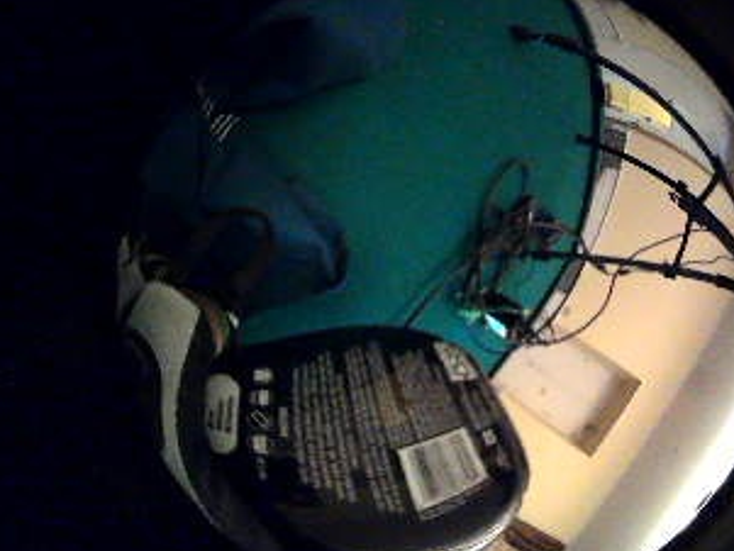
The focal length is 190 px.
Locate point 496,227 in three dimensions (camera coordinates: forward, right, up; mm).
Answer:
(249, 207, 81)

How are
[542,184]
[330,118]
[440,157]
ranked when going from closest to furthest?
[330,118]
[440,157]
[542,184]

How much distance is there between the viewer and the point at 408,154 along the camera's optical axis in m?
0.163

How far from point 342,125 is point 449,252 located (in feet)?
0.688

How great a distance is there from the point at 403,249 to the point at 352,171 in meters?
0.107

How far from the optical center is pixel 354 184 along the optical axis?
163 mm

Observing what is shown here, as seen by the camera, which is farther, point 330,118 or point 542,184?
point 542,184

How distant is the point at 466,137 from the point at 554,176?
369mm

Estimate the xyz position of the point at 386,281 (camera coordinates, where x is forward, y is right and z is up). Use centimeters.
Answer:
(23.4, 2.4, -0.8)

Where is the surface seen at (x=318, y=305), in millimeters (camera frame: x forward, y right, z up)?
(213, -57, -34)

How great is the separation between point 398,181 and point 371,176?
30mm

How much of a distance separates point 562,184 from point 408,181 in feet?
1.787

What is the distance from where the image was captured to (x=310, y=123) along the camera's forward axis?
0.403 ft

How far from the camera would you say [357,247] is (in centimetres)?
19.5

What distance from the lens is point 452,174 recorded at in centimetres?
19.0

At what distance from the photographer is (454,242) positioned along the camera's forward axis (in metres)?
0.245

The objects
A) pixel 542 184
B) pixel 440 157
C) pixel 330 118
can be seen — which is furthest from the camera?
pixel 542 184

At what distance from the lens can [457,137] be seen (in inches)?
6.56

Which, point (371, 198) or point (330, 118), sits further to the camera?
point (371, 198)

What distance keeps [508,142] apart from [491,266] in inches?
9.56

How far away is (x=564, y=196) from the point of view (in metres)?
0.329

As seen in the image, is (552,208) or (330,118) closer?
(330,118)

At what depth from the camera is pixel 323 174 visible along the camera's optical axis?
0.149 meters
